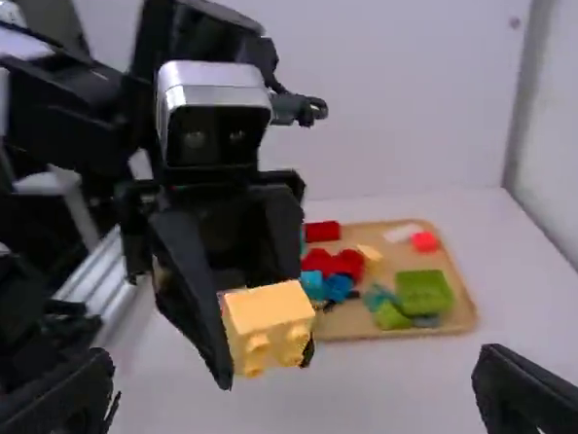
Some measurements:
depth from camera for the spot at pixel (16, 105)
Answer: roughly 235 mm
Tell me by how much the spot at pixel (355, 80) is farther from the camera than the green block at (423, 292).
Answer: roughly 213 mm
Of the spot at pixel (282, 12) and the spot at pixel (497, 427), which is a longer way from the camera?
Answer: the spot at pixel (282, 12)
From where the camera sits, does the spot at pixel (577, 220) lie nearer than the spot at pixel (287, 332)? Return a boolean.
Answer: false
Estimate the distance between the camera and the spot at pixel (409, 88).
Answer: roughly 709 mm
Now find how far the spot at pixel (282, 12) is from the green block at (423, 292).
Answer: roughly 516 mm
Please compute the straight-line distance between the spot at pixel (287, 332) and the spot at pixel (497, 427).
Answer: roughly 82 mm
